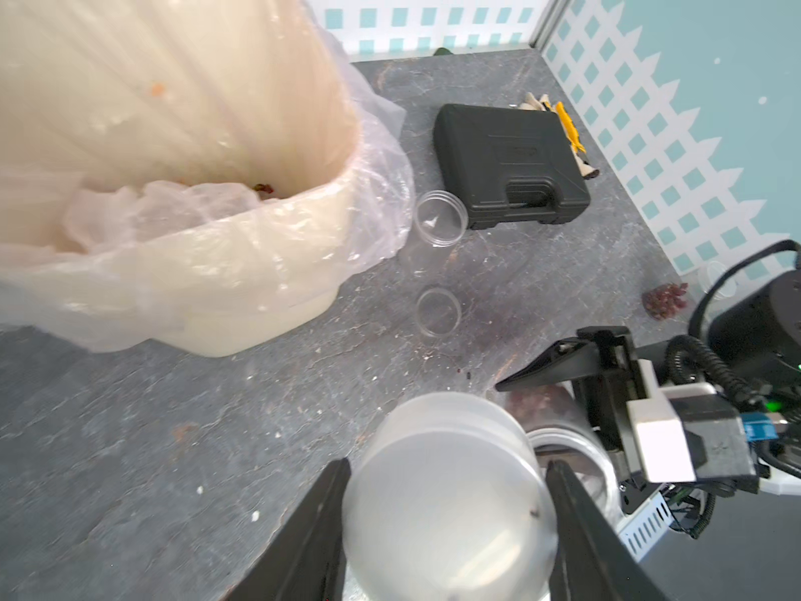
[INFO] the black plastic case seen at column 508, row 168 width across: 233 mm
[INFO] the black plastic case seen at column 508, row 168 camera distance: 524 mm
